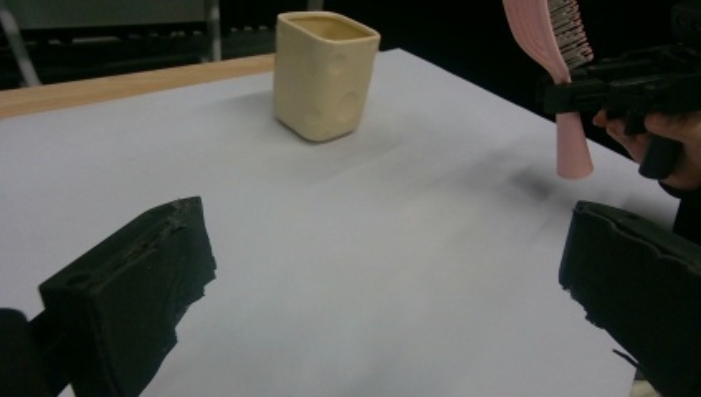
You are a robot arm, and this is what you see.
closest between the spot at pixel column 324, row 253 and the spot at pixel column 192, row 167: The spot at pixel column 324, row 253
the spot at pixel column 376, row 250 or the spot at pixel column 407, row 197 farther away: The spot at pixel column 407, row 197
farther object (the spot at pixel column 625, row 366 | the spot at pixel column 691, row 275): The spot at pixel column 625, row 366
